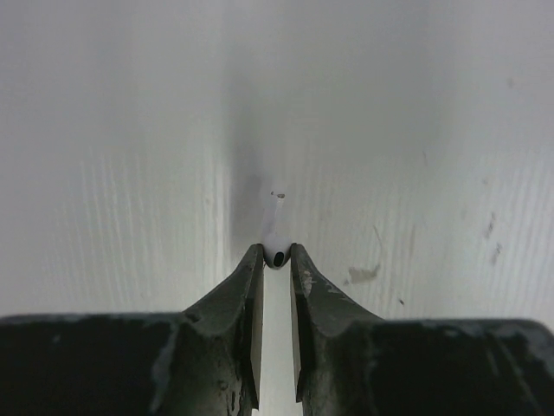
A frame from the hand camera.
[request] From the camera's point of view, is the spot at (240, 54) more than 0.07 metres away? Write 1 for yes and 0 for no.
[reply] 1
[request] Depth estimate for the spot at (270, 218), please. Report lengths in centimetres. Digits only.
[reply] 15
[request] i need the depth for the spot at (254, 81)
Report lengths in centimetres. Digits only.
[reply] 14
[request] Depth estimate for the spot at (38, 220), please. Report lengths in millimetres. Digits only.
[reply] 156
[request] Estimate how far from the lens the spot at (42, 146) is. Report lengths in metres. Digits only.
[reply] 0.15
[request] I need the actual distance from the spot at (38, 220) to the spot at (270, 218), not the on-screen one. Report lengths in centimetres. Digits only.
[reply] 11
